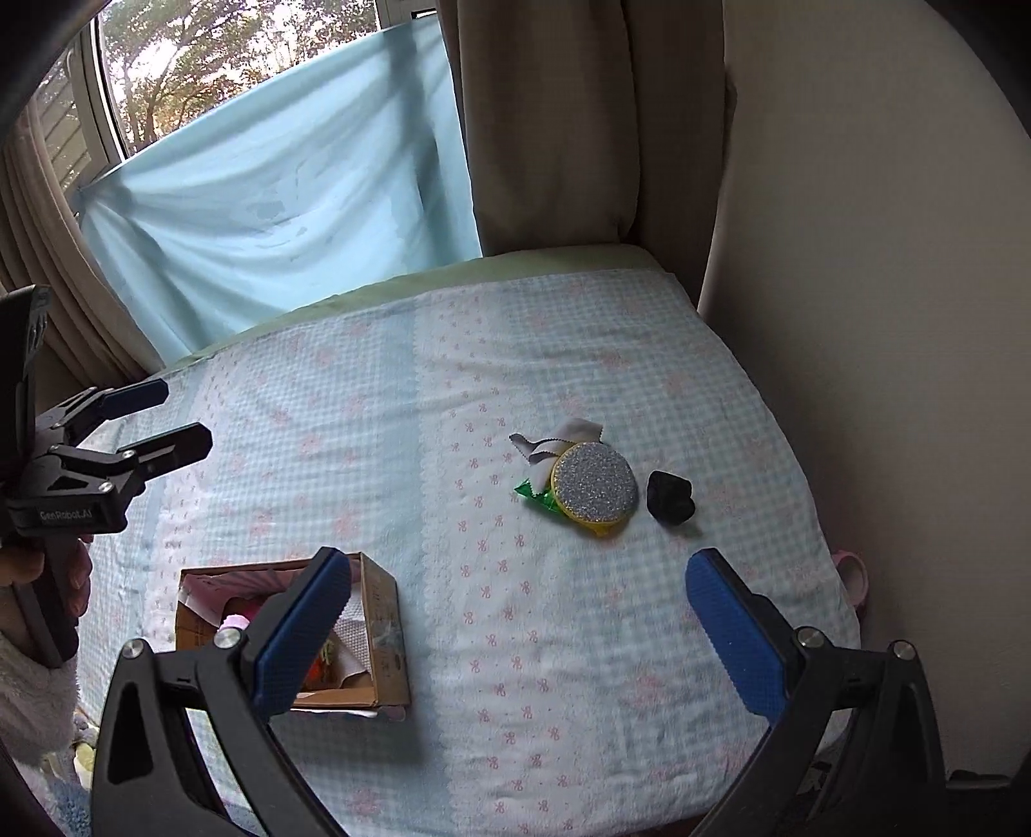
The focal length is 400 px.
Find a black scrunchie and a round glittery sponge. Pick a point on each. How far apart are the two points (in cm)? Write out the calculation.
Black scrunchie: pixel (669, 497), depth ≈ 43.1 cm
Round glittery sponge: pixel (596, 486), depth ≈ 45.4 cm
Offset in the image plane ≈ 8.4 cm
Depth offset = 45.4 - 43.1 = 2.3 cm
Distance = sqrt(offset in the image plane^2 + depth offset^2) = sqrt(8.4^2 + 2.3^2) = 8.7 cm
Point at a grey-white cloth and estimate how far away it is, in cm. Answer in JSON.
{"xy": [553, 440], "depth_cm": 49.5}
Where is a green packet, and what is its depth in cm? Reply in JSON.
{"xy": [527, 492], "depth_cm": 47.9}
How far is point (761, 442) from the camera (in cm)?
48.2
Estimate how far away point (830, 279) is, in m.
0.444
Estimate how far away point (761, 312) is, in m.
0.662
